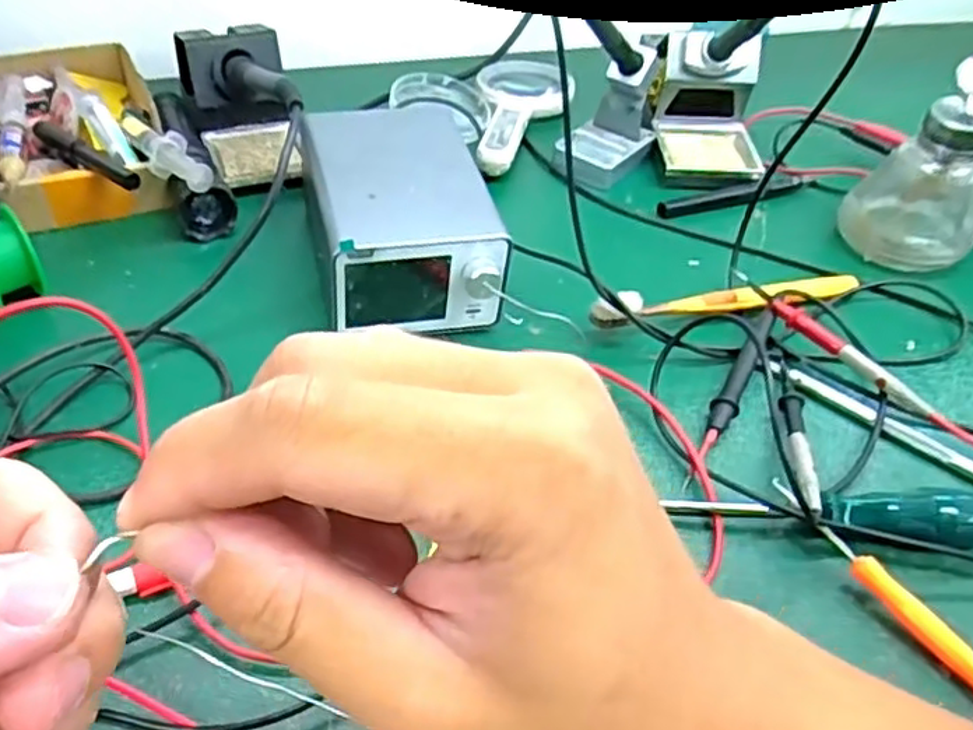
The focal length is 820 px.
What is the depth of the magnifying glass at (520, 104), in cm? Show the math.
Endpoints: (502, 59), (501, 176)
True span: about 9.1 cm
Span in pixels = sqrt((502 - 501)^2 + (176 - 59)^2) = 117 px
Distance from the camera = focal length * true span / span in pixels = 820 * 9.1 / 117 = 63.8 cm
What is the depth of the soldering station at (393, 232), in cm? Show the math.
Endpoints: (416, 104), (416, 333)
True span: about 13.8 cm
Span in pixels = 333 - 104 = 229 px
Distance from the camera = focal length * true span / span in pixels = 820 * 13.8 / 229 = 49.4 cm
